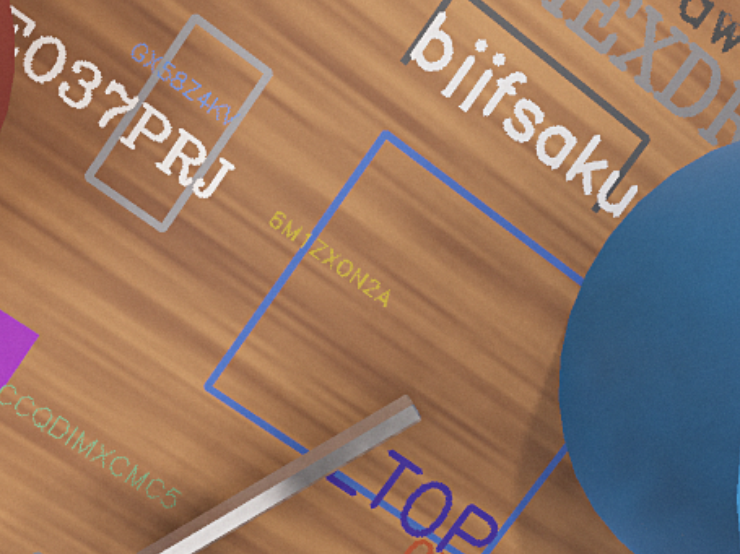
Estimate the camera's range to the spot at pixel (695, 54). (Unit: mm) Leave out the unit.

120

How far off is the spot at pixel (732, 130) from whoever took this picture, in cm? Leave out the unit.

12.2

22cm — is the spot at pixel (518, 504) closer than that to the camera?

Yes

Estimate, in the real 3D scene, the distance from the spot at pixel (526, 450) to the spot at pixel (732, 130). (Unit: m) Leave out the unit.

0.075

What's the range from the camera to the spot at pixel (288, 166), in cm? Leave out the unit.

11.1

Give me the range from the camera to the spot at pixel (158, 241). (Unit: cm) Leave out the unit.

10.8

